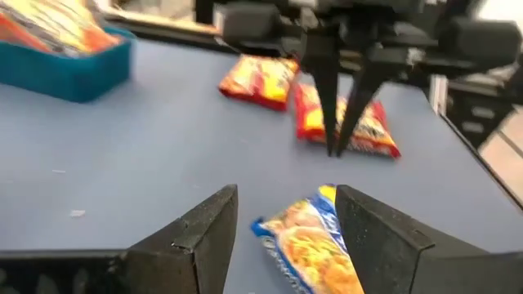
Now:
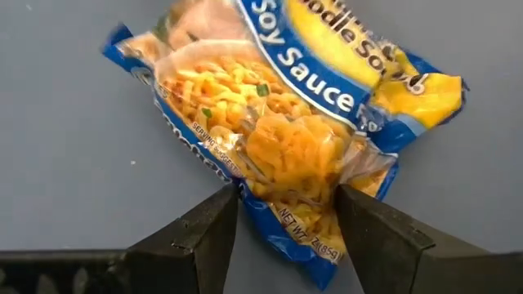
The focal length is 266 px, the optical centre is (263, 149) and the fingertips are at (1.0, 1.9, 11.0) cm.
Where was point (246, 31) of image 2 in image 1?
[321, 226]
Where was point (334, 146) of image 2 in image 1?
out of view
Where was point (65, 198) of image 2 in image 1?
out of view
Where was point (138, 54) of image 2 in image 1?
[271, 228]
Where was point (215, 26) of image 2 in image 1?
[308, 221]
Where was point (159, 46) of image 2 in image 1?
[282, 225]
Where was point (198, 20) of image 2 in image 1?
[300, 217]
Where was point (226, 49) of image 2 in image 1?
[313, 232]
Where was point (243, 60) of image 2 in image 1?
[321, 238]
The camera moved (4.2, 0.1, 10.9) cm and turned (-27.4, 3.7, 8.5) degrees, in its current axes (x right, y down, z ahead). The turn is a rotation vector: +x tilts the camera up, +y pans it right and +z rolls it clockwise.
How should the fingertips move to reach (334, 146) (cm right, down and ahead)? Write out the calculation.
In image 1: out of view, so can't triangulate
Depth ≈ 9.0 cm
Right of the camera = (x − centre x) × depth ÷ focal length = (334 − 263) × 9.0 ÷ 266 = 2.4 cm
Down from the camera = (y − centre y) × depth ÷ focal length = (146 − 149) × 9.0 ÷ 266 = -0.1 cm
From the fingertips = (right, down, depth) − fingertips = (2.4, -0.1, 9.0) − (1.0, 1.9, 11.0) = (1.4, -2.0, -2.0) cm
Between the fingers? no
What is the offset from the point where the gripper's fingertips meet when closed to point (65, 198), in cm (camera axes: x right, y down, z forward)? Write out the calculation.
In image 1: out of view, so can't triangulate
Depth ≈ 10.3 cm
Right of the camera = (x − centre x) × depth ÷ focal length = (65 − 263) × 10.3 ÷ 266 = -7.7 cm
Down from the camera = (y − centre y) × depth ÷ focal length = (198 − 149) × 10.3 ÷ 266 = 1.9 cm
From the fingertips = (right, down, depth) − fingertips = (-7.7, 1.9, 10.3) − (1.0, 1.9, 11.0) = (-8.7, 0.0, -0.7) cm
Between the fingers? no
